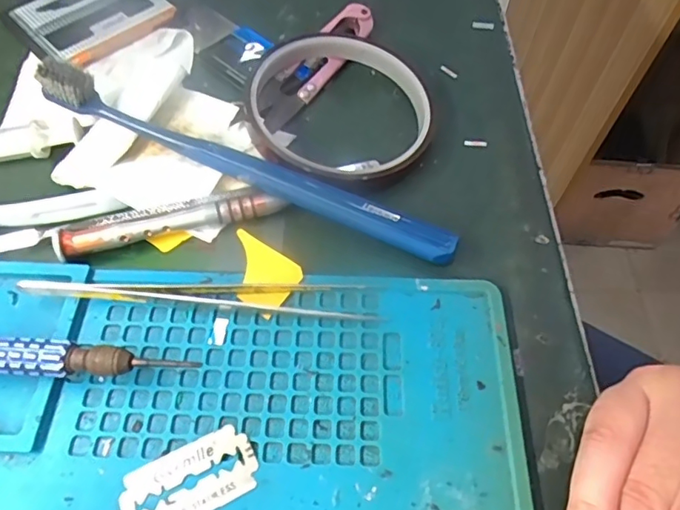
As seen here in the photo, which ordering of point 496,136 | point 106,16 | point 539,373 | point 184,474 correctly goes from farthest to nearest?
point 106,16 → point 496,136 → point 539,373 → point 184,474

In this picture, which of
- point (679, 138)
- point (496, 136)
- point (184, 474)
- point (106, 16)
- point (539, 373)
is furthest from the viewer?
point (679, 138)

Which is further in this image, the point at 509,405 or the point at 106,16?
the point at 106,16

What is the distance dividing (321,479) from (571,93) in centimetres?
128.2

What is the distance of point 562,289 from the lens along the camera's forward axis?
0.209 m

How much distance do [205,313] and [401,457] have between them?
0.290 ft

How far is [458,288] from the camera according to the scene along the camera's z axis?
0.205 m

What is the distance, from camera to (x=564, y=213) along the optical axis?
106.2cm

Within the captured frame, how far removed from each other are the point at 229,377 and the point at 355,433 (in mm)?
48

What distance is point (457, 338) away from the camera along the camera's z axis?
0.641 feet

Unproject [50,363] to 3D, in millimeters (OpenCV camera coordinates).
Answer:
(-95, 36, 174)

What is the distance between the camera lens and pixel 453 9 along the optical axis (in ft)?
0.998

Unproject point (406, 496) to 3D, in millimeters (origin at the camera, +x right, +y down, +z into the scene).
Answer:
(21, 77, 168)

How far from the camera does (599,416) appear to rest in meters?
0.172

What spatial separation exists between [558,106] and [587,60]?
0.205m

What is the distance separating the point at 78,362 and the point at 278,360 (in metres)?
0.067

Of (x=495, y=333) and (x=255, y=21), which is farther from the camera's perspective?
(x=255, y=21)

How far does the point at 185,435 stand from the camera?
6.99 inches

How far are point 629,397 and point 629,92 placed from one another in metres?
0.684

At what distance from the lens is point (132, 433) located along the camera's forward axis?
0.178 metres

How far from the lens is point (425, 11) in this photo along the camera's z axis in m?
0.305

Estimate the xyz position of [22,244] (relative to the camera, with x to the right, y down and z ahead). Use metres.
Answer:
(-0.126, -0.004, 0.210)

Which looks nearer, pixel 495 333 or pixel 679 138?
pixel 495 333
